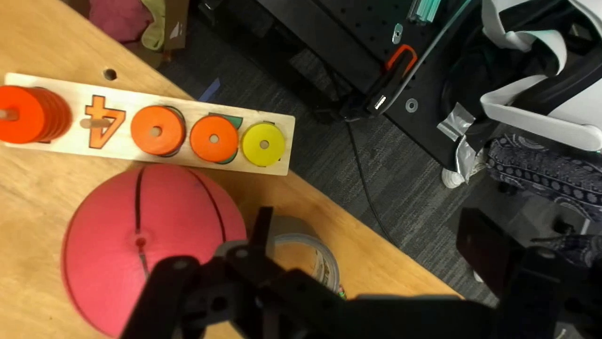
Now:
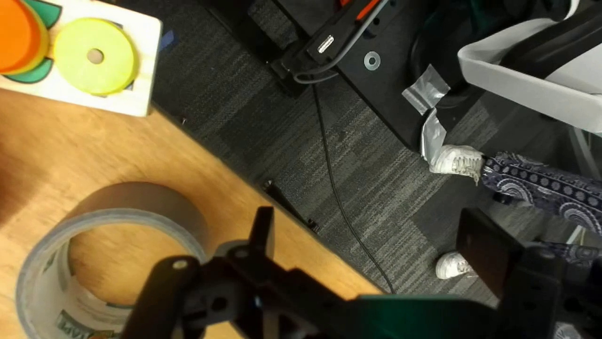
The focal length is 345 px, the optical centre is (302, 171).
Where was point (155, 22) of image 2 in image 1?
[292, 118]
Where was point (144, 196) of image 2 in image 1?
[292, 224]
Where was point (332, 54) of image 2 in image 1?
[383, 106]
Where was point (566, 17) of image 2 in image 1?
[557, 73]
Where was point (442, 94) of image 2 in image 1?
[469, 124]
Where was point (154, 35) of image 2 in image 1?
[293, 125]
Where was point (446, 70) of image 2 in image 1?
[470, 104]
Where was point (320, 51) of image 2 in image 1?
[376, 107]
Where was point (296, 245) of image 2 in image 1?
[380, 250]
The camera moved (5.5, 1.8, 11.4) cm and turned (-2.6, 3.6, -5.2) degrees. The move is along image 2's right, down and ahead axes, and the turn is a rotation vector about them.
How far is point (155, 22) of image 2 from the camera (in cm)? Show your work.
Same point in image 1: (292, 118)
Lens distortion: small
With the camera's turn undone = (292, 118) rotated by (2.6, -3.6, 5.2) degrees = (276, 100)
Shift in x = 276 - 155 = 121 px
Pixels from centre = 276 - 302 = -26 px
Depth = (focal length * move right - pixels from centre * move ahead) / shift = (345 * 5.5 - (-26) * 11.4) / 121 = (1897.5 - (-296.4)) / 121 = 2193.9 / 121 = 18.1 cm
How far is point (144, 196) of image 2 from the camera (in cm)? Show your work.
Same point in image 1: (292, 224)
Lens distortion: small
With the camera's turn undone = (292, 224) rotated by (2.6, -3.6, 5.2) degrees = (266, 206)
Shift in x = 266 - 144 = 122 px
Pixels from centre = 266 - 302 = -36 px
Depth = (focal length * move right - pixels from centre * move ahead) / shift = (345 * 5.5 - (-36) * 11.4) / 122 = (1897.5 - (-410.4)) / 122 = 2307.9 / 122 = 18.9 cm
